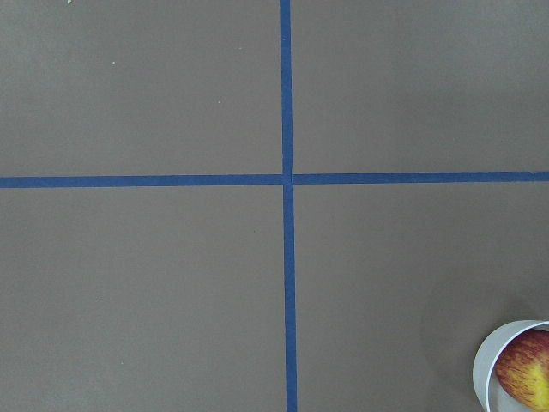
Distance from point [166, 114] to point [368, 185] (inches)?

Looks like 7.8 inches.

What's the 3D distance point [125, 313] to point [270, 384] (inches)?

I'd say 5.8 inches.

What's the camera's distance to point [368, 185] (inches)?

About 14.7 inches from the camera.

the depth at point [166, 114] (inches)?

14.5 inches.

